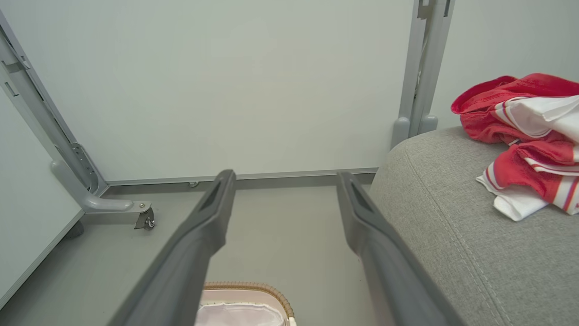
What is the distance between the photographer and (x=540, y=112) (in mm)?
260

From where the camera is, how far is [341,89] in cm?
65.1

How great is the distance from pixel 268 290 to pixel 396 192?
10.30 inches

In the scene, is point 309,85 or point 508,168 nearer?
point 508,168

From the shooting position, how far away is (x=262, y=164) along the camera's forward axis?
79.0 centimetres

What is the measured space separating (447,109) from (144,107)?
82.5 cm

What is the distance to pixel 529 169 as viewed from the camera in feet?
0.806

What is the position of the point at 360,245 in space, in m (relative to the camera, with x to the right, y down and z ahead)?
(0.023, 0.027, 0.082)

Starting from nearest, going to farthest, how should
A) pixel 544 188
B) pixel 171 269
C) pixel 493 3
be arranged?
pixel 171 269 < pixel 544 188 < pixel 493 3

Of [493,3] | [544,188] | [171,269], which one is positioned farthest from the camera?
[493,3]

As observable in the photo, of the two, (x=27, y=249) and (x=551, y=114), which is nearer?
(x=551, y=114)

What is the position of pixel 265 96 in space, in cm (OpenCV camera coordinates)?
(-6.3, -17.5, 67.2)

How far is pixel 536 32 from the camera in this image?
1.814 ft

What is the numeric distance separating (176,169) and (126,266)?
1.061ft

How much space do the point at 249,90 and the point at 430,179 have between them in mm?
490

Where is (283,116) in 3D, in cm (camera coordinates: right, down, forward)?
(-1.7, -12.8, 69.9)

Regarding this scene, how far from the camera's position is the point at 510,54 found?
1.912 feet

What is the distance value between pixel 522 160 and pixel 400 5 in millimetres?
443

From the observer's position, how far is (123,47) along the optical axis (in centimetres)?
61.7

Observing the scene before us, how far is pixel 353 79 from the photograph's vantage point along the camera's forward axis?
2.091 ft

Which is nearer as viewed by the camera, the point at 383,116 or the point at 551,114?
the point at 551,114

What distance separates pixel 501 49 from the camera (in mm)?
579

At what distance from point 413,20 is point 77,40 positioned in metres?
0.812
